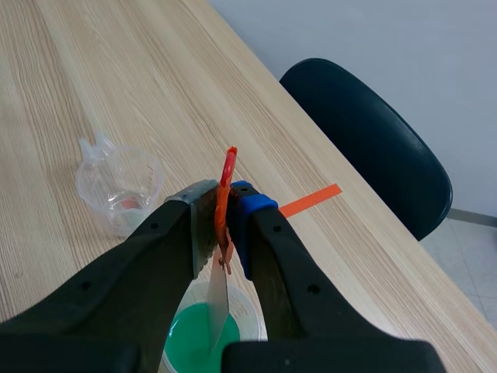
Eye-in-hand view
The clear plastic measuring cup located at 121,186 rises 3.2 inches from the work surface.
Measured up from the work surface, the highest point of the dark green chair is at 2.8 inches.
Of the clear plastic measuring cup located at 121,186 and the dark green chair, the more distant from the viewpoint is the dark green chair.
